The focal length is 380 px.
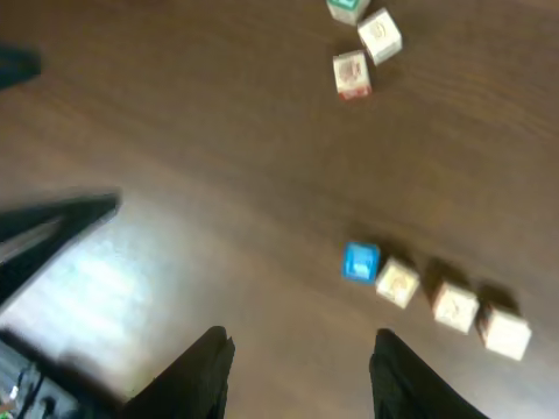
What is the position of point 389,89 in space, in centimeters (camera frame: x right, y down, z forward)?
(11.1, -12.1, 37.4)

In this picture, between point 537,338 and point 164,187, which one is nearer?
point 537,338

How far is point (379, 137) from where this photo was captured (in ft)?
1.241

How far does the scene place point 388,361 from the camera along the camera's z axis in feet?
0.254

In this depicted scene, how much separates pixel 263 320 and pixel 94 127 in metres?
0.323

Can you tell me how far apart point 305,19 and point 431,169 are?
8.17 inches

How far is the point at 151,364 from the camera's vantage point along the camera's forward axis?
0.471 metres

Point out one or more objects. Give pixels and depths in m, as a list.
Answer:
- blue block (362, 262): 0.342 m

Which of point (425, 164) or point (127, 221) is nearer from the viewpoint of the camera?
point (425, 164)

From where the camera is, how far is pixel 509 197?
34.0 cm

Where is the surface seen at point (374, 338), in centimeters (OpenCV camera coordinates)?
(9.8, 13.2, 38.3)

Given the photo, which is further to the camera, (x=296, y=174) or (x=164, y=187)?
(x=164, y=187)

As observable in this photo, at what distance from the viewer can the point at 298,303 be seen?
1.339 feet

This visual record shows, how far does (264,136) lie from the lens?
1.370 ft

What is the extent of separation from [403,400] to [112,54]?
52.8cm

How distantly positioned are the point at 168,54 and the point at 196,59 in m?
0.039

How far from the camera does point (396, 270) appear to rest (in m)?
0.343

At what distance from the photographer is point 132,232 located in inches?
18.74
